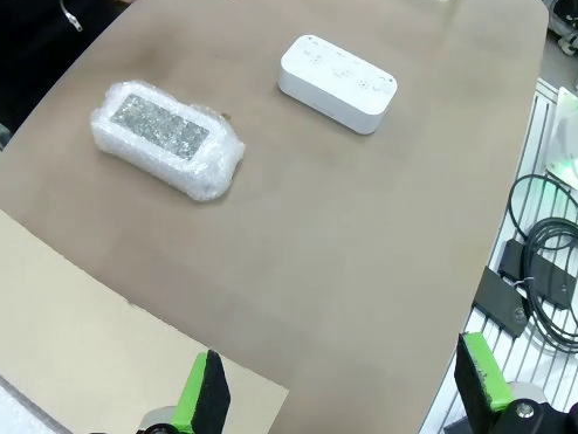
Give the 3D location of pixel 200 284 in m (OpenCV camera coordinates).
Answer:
(-0.092, 0.070, 0.429)

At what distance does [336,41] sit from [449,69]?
6.64 inches

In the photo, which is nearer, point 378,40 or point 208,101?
point 208,101

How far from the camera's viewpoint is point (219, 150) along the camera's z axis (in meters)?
0.43

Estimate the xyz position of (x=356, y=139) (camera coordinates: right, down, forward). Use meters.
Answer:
(0.081, -0.094, 0.502)

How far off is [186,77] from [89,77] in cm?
13.7

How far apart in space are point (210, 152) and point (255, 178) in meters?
0.07

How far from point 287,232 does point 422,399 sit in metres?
0.23

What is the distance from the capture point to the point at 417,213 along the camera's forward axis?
476 millimetres

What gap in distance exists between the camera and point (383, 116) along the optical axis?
516 millimetres

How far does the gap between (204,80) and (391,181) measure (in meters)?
0.27

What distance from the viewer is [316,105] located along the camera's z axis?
19.75 inches

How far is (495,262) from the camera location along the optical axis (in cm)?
61.2

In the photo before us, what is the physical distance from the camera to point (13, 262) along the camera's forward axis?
315mm

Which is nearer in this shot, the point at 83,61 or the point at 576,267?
the point at 83,61

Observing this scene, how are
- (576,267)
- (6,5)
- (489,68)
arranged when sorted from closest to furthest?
1. (6,5)
2. (489,68)
3. (576,267)

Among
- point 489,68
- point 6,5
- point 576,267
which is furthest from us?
point 576,267

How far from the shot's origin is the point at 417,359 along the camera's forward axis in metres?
0.42

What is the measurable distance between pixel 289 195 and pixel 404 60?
26.7cm

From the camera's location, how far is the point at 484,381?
0.335ft

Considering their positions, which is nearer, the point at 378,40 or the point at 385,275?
the point at 385,275

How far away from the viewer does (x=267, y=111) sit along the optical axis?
0.50 meters

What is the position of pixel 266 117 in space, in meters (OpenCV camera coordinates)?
(-0.028, -0.120, 0.501)
